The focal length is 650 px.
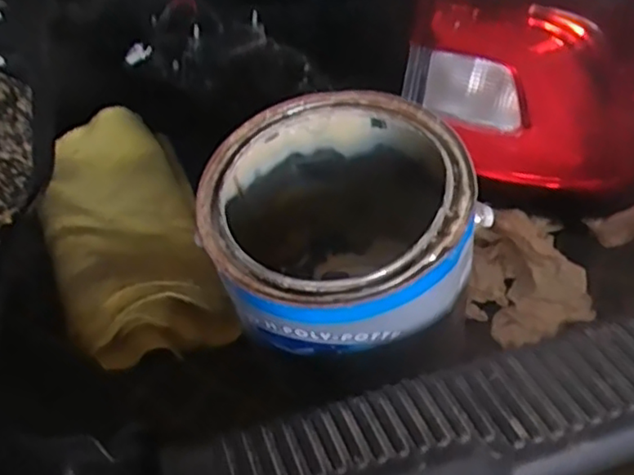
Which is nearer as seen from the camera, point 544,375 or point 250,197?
point 544,375

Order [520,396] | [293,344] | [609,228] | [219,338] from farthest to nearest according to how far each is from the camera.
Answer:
[609,228], [219,338], [293,344], [520,396]

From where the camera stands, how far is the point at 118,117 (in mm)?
643

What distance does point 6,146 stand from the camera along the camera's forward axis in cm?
41.2

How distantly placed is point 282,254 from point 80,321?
6.16 inches

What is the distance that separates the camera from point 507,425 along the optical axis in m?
0.29

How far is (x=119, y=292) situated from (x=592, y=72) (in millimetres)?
384

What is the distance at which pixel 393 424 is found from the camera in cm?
30.0

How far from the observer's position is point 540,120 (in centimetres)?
51.4

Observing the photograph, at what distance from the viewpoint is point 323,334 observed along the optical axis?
1.134ft

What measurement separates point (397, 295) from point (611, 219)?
0.30 meters

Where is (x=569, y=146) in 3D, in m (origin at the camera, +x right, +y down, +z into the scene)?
(0.202, -0.073, 0.515)

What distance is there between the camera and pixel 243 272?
1.159 ft

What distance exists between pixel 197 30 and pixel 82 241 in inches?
10.03

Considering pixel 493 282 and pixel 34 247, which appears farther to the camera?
pixel 493 282

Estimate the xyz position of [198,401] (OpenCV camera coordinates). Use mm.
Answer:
(-86, 119, 472)

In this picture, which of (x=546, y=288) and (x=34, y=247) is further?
(x=546, y=288)

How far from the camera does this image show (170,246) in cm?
55.8

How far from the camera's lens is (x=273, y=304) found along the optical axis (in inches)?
13.19

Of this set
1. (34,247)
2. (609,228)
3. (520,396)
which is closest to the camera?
(520,396)

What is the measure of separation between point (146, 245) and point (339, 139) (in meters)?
0.21

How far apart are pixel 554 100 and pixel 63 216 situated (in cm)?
41.7

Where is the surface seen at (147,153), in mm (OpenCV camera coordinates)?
(-166, -83, 637)
